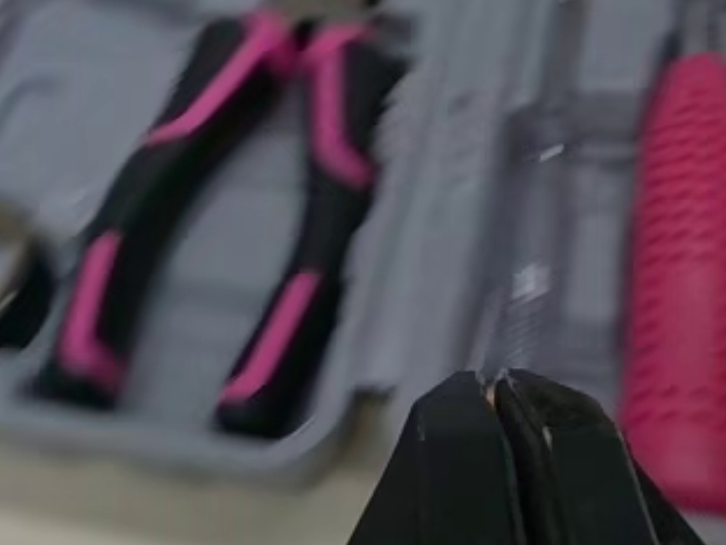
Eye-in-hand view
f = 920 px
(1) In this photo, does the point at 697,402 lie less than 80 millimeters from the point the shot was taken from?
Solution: No
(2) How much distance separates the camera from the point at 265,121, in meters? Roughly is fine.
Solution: Around 0.20 meters
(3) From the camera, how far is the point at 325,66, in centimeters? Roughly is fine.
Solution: Around 20 centimeters
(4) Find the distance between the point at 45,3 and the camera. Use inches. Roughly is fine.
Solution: Around 9 inches
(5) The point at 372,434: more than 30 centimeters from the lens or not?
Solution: No
